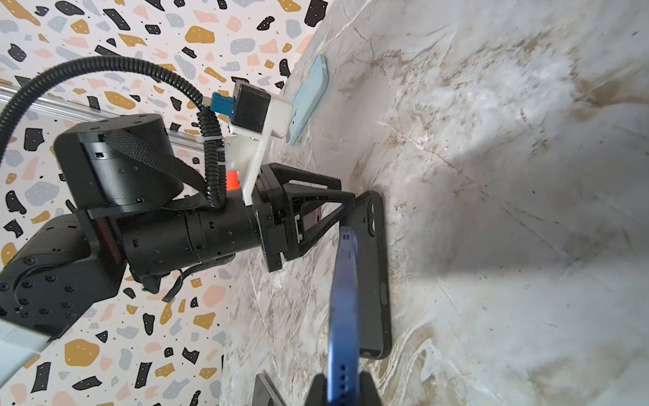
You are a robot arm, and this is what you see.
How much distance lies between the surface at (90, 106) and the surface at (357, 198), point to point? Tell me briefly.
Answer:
84.2 centimetres
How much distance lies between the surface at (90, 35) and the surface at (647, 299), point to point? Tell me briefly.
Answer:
87.9 centimetres
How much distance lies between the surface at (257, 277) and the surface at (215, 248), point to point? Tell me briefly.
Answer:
37.5 centimetres
